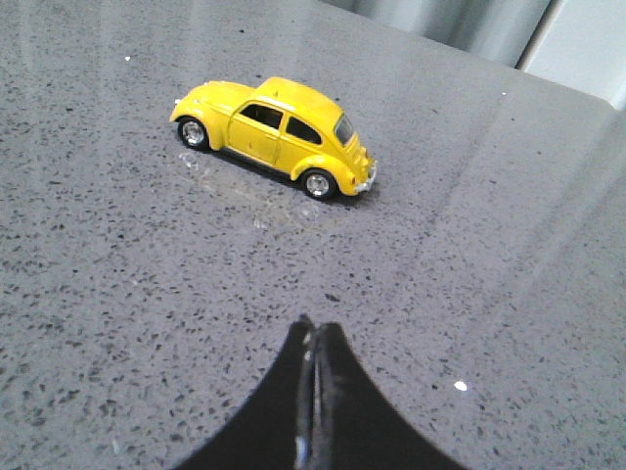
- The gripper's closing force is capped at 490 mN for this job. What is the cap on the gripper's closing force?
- The gripper's closing force is capped at 490 mN.
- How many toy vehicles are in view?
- One
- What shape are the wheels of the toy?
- Round
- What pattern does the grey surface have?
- Fine speckles
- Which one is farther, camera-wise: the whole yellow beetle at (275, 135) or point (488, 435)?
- The whole yellow beetle at (275, 135)
